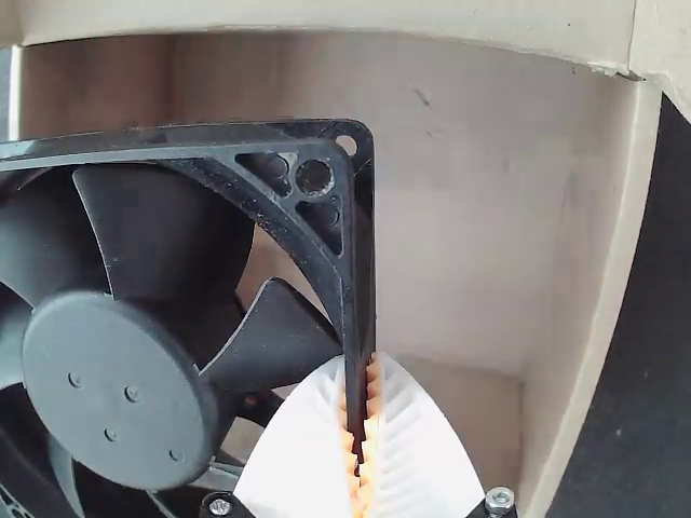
How far back from the lens is pixel x=356, y=385?
1. 7 centimeters
2. 13 centimeters
=> 2.
How far away does pixel x=280, y=46 sit from the point where this was shot?
1. 21 centimeters
2. 41 centimeters
3. 80 centimeters
4. 11 centimeters
=> 1.
Estimate depth: pixel x=566, y=40.
1. 11 centimeters
2. 18 centimeters
=> 1.
Looking at this photo, what's the depth of pixel x=412, y=439?
1. 7 centimeters
2. 12 centimeters
3. 19 centimeters
=> 2.
Report the point-to-point distance between pixel x=412, y=439 and pixel x=280, y=46.
1. 16 centimeters
2. 26 centimeters
=> 1.
